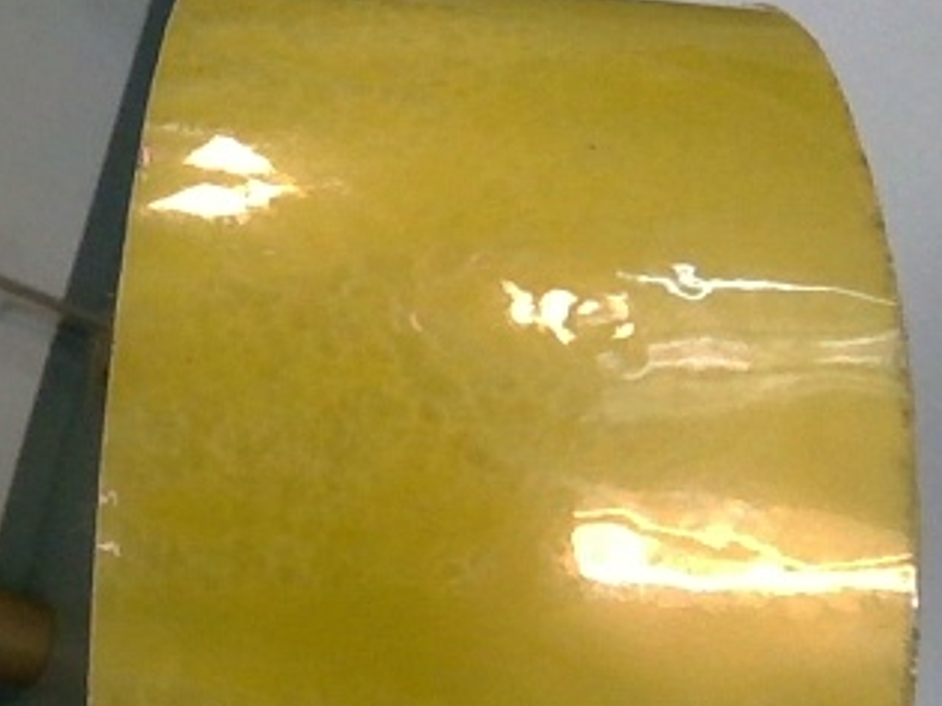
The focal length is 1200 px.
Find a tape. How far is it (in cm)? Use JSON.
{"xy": [497, 528], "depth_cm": 6.9}
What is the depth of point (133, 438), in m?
0.068
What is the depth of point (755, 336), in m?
0.072
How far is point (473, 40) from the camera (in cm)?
8.2
